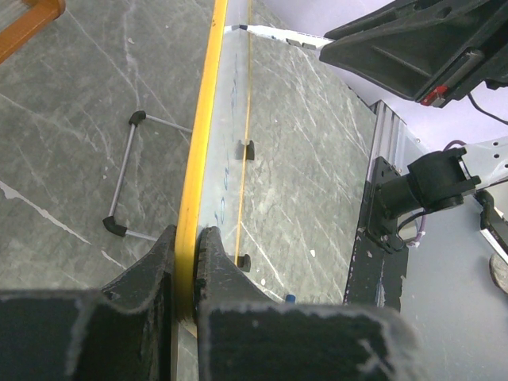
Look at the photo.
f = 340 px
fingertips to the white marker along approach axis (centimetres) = 17
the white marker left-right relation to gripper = right
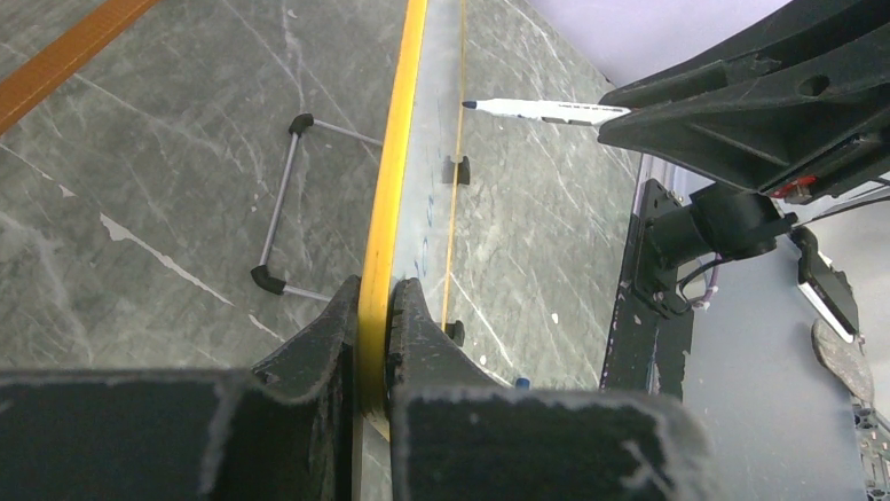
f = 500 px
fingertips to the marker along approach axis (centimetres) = 10
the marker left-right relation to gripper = right
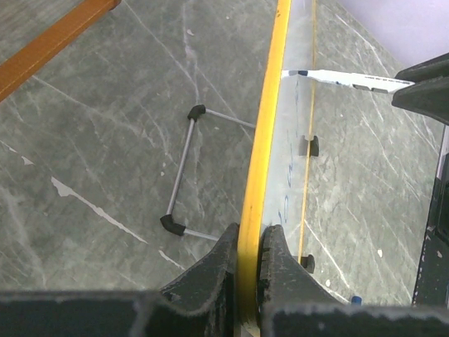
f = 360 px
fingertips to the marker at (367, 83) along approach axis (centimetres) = 12
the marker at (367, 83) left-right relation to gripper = right
